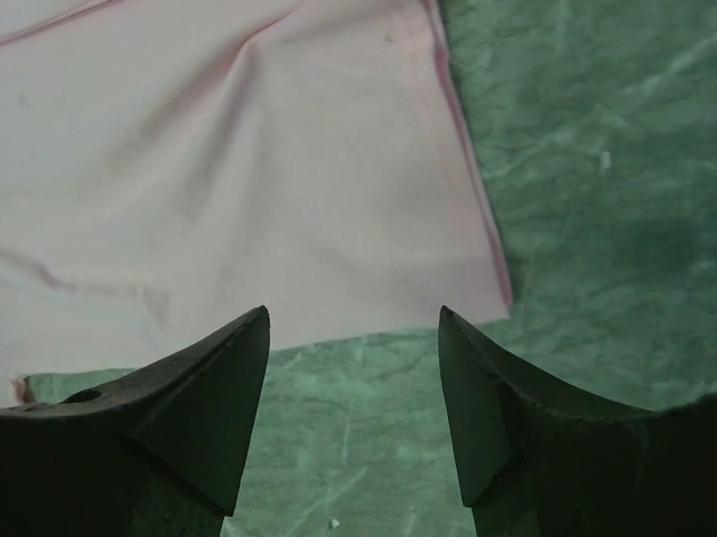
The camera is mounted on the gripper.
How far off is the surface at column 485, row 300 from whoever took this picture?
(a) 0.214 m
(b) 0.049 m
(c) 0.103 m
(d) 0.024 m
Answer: (a)
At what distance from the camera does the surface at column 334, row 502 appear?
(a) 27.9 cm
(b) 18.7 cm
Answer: (a)
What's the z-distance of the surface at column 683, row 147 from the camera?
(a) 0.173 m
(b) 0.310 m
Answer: (a)
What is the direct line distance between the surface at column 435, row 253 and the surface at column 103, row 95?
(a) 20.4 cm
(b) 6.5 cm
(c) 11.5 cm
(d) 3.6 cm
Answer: (a)
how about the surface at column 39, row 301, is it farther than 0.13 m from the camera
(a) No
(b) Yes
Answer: (b)
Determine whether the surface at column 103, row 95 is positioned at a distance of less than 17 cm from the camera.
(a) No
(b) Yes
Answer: (a)
